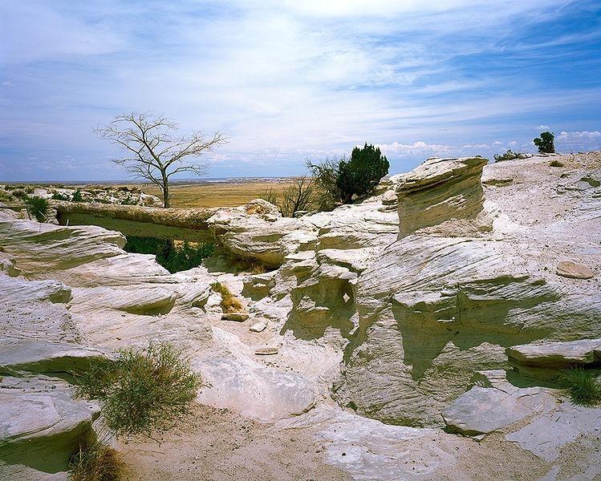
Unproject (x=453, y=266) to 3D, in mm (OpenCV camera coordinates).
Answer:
(2981, 507, 7887)

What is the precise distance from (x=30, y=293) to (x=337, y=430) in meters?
6.60

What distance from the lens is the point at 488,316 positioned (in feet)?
23.2

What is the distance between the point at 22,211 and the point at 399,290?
17237 mm

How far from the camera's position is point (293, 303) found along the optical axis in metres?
12.9

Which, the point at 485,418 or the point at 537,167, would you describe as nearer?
the point at 485,418

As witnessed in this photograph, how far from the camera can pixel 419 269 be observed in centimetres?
855

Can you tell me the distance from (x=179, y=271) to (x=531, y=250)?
15861 mm

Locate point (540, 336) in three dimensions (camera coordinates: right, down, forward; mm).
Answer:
(3830, 1531, 6473)

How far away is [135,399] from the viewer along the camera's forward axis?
6086 millimetres

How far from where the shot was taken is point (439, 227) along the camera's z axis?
435 inches

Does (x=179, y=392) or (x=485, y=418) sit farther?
(x=179, y=392)

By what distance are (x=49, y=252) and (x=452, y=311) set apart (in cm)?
1085

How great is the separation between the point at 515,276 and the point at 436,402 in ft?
8.50

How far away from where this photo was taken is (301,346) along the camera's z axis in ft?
37.7

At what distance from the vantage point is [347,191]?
25.3 m

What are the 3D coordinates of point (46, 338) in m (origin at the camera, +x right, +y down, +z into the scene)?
(-4.33, 1.68, 6.92)

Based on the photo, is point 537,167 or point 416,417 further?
point 537,167

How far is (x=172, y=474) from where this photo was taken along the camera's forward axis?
493 cm

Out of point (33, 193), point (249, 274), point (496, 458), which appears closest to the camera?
point (496, 458)

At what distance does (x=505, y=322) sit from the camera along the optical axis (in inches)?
270

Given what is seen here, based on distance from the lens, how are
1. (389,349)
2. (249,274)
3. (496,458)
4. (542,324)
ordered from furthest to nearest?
(249,274) > (389,349) > (542,324) > (496,458)

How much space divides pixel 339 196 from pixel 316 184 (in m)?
2.69
